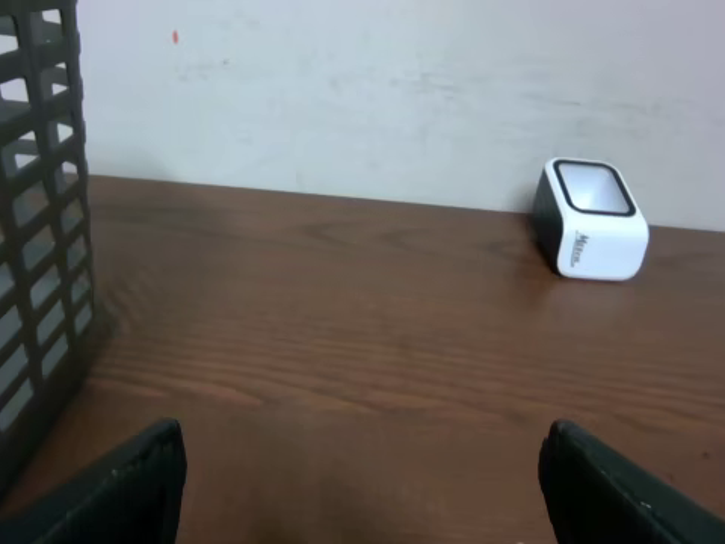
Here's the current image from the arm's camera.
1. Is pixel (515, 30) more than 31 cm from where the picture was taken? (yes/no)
yes
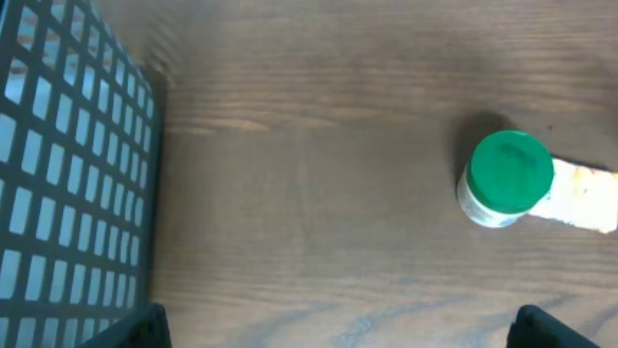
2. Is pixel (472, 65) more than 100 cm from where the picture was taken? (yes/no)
no
